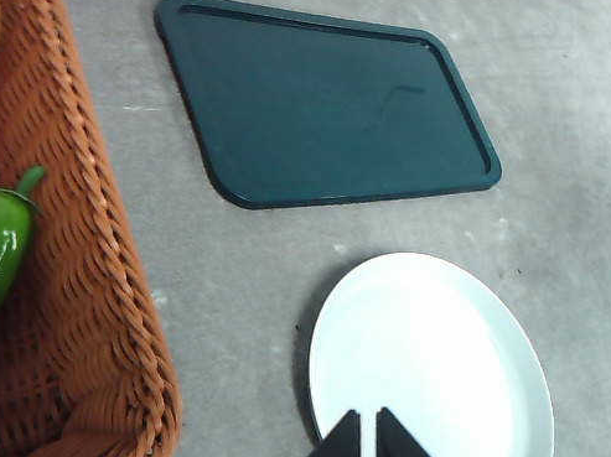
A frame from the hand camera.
> With the camera held level facing north, which way from centre lies the plate seen at 414,339, east or west?
East.
> Would the plate seen at 414,339 survive a crop that discards the left half of the image?
Yes.
